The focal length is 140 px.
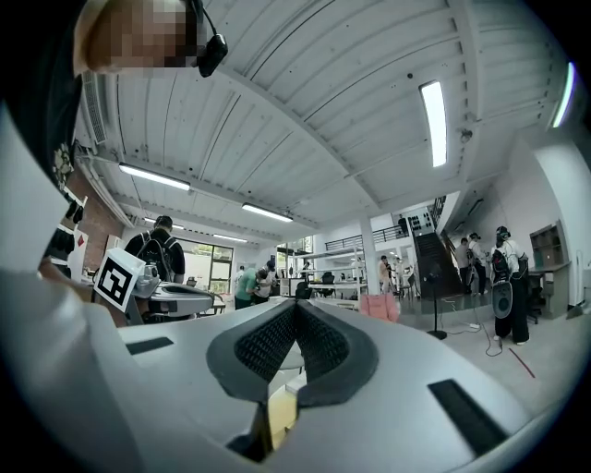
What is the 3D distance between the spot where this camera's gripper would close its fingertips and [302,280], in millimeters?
3316

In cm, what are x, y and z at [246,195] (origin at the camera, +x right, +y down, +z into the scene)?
(-111.6, -82.7, 295.8)

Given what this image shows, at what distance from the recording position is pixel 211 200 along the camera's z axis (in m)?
3.069

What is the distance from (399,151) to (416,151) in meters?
0.323

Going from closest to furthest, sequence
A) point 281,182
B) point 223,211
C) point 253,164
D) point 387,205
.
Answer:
1. point 253,164
2. point 281,182
3. point 387,205
4. point 223,211

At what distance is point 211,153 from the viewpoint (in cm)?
177.1

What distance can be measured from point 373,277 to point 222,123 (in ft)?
12.590

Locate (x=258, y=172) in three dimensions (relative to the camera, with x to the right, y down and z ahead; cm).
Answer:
(-66.0, -104.0, 226.2)

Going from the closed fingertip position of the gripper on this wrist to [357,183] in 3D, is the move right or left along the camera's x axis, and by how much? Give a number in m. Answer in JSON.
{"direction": "right", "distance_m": 1.036}

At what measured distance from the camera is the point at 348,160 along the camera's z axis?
1.980 metres

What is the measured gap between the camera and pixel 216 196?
8.288 feet

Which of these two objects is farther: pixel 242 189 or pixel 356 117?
pixel 242 189

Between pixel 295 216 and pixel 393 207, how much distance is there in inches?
99.82

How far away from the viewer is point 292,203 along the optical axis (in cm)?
333.0

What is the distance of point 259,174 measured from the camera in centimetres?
231.2

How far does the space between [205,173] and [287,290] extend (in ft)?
10.353

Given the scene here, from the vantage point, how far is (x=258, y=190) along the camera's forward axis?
2795 millimetres

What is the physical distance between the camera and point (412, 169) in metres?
1.962

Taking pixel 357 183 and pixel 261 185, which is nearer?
pixel 357 183

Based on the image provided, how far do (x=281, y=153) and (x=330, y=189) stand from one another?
1288 millimetres

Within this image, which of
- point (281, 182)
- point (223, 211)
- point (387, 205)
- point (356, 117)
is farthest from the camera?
point (223, 211)

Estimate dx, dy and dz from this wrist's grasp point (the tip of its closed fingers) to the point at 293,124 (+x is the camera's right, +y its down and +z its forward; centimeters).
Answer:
(-2.7, -118.5, 114.6)

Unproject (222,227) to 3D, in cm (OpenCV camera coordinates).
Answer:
(-251.8, -16.7, 442.6)

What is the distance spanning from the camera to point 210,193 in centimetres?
243.4

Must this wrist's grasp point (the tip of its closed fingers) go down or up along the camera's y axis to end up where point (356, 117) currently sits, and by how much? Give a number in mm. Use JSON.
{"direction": "up", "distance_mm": 1406}

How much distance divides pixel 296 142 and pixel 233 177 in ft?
4.462
